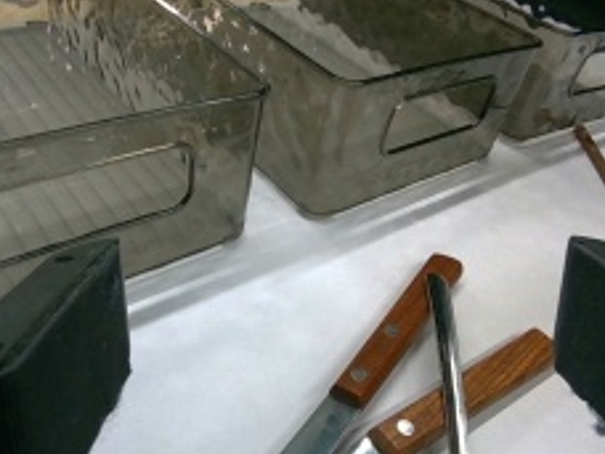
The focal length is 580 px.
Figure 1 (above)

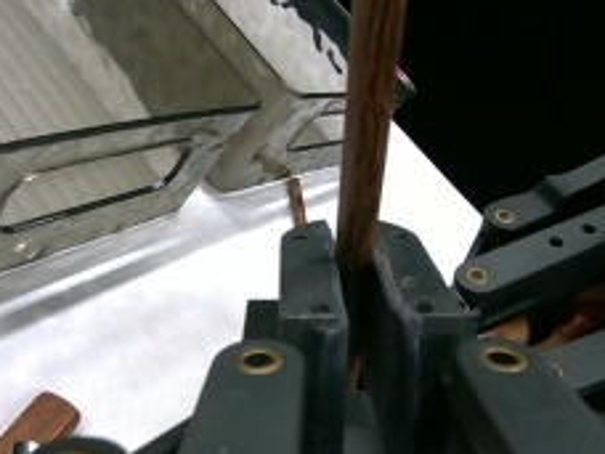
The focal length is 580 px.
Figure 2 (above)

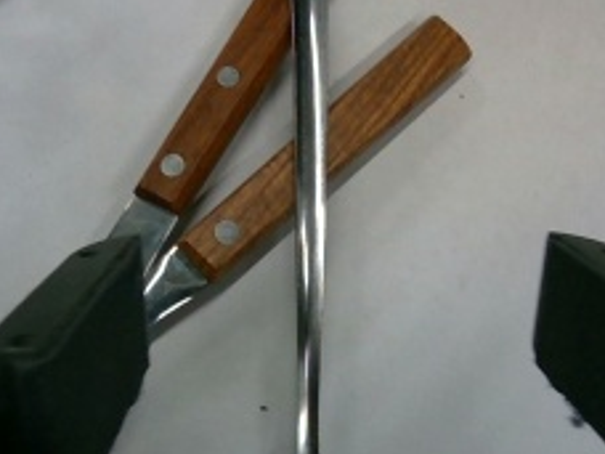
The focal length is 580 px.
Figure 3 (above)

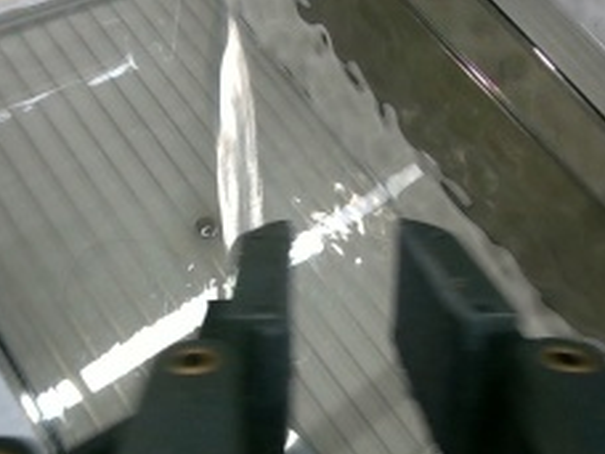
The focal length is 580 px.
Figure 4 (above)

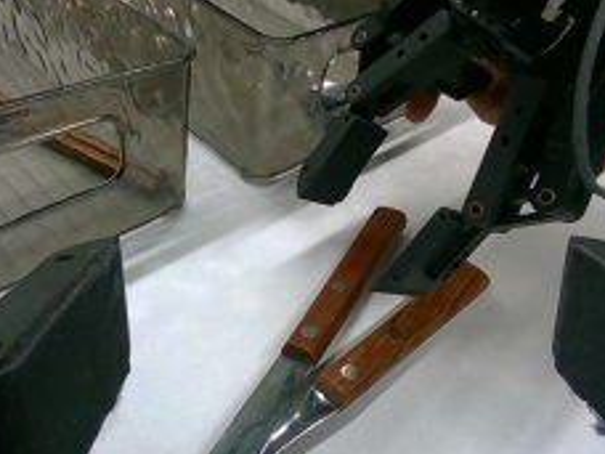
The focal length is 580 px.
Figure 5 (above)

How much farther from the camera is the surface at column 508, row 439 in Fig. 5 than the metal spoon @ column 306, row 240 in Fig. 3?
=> 5.7 centimeters.
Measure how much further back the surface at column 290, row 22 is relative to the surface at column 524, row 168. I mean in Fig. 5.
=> 24.6 centimeters.
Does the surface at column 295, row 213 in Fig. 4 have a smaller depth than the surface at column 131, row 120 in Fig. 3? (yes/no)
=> No.
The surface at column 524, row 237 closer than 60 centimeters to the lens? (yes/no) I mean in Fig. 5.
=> Yes.
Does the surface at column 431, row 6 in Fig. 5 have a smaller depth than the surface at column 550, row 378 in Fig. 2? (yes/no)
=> No.
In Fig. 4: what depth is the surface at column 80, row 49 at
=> 23.9 centimeters.
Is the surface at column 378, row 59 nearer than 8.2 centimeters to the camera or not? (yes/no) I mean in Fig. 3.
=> No.
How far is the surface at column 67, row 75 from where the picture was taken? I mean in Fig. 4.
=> 23.2 centimeters.
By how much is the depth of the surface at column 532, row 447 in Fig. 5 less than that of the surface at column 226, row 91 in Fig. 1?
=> 4.4 centimeters.
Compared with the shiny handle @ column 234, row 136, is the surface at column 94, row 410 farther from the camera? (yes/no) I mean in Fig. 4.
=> No.
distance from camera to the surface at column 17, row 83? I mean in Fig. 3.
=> 14.8 centimeters.
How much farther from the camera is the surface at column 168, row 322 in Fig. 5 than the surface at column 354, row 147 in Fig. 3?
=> 6.6 centimeters.
